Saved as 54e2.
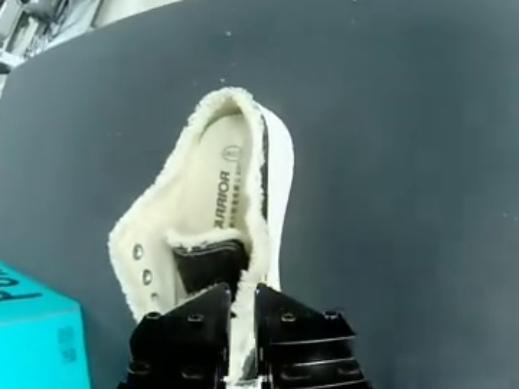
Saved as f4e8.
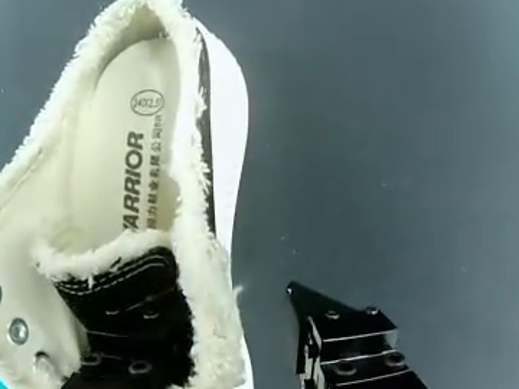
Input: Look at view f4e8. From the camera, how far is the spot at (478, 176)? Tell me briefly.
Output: It's roughly 130 mm from the lens.
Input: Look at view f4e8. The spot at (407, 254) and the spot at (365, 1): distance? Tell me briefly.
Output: Roughly 132 mm.
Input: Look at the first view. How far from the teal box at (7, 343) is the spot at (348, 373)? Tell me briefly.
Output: About 309 mm.
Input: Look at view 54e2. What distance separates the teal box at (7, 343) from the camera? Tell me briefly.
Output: 193 mm, roughly.
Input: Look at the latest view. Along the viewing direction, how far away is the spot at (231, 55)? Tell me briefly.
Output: Around 139 mm.
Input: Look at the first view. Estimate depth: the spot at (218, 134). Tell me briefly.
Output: It's roughly 225 mm from the lens.
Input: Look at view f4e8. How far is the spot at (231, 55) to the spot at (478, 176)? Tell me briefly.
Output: My estimate is 142 mm.
